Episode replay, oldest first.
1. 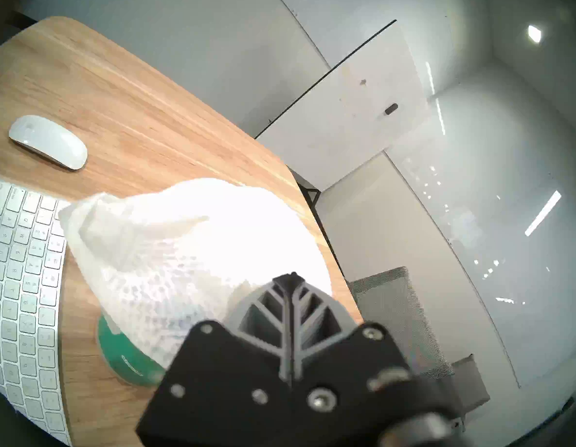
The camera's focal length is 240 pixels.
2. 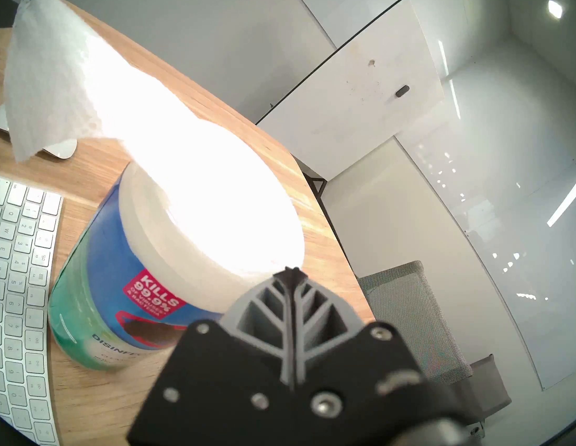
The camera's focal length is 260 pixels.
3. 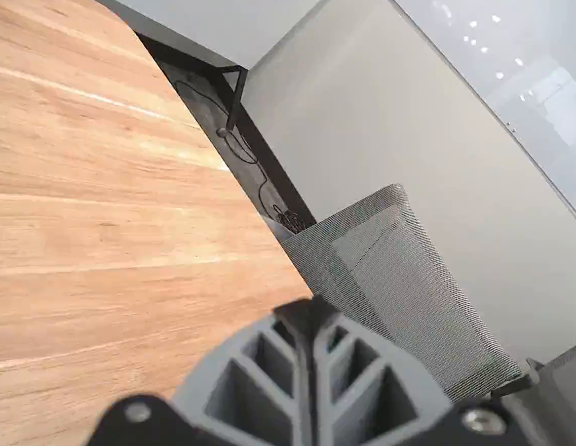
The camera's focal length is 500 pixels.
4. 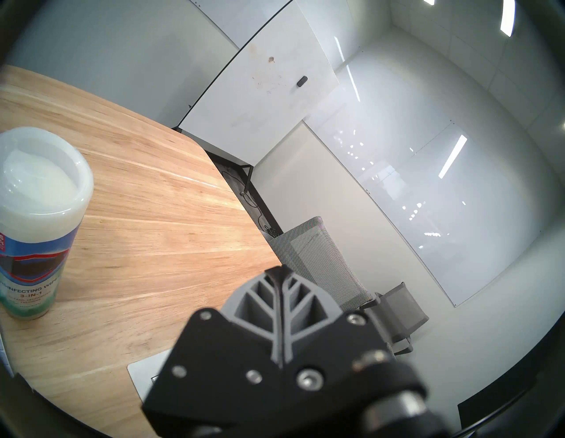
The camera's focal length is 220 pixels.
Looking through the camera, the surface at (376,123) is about two hundred forty-one centimetres away.
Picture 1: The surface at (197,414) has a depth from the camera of five centimetres.
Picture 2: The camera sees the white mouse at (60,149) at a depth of twenty-six centimetres.
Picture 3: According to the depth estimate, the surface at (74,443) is thirty-eight centimetres from the camera.
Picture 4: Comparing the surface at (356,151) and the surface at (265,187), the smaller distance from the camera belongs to the surface at (356,151).
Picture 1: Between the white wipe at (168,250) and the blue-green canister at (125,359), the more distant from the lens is the blue-green canister.
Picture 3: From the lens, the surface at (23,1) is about seventy centimetres away.
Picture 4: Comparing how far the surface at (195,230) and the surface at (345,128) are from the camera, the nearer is the surface at (195,230).
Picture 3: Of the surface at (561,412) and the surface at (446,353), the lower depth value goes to the surface at (446,353).
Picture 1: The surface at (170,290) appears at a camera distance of ten centimetres.
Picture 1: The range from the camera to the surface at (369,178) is two hundred eighty-three centimetres.
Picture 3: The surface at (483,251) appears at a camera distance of two hundred thirty-nine centimetres.
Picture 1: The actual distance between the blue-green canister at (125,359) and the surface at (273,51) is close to two hundred eleven centimetres.
